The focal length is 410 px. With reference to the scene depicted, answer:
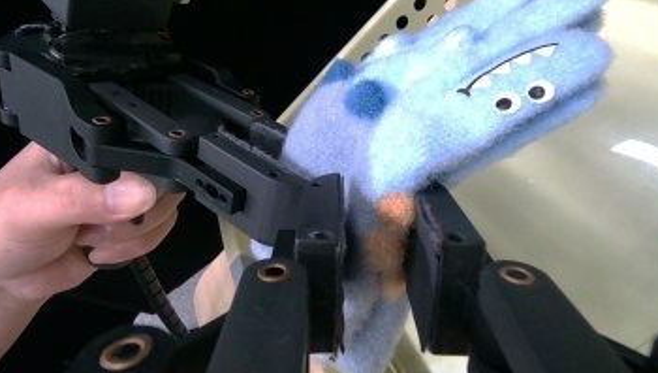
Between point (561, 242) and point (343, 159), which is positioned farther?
point (561, 242)

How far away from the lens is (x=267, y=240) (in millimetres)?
123

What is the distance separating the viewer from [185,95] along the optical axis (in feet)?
0.556

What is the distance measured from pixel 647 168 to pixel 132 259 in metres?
0.249

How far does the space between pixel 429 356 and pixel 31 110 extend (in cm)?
21.3

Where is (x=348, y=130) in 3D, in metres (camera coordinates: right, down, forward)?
(0.005, -0.014, 0.105)

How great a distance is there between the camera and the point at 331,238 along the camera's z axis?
71 millimetres

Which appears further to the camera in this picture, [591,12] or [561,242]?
[561,242]

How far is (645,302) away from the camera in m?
0.170

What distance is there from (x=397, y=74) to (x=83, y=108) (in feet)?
0.326

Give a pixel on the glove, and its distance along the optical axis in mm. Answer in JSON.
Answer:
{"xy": [459, 112], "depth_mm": 85}

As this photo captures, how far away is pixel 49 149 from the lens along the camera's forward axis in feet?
0.472

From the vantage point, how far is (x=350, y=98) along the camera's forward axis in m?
0.104

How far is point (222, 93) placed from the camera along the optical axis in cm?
17.4

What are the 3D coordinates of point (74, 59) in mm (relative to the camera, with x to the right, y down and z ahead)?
(-95, -48, 151)

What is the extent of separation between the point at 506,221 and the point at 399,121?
159 millimetres

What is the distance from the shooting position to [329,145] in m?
0.123

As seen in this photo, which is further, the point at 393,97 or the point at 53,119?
the point at 53,119
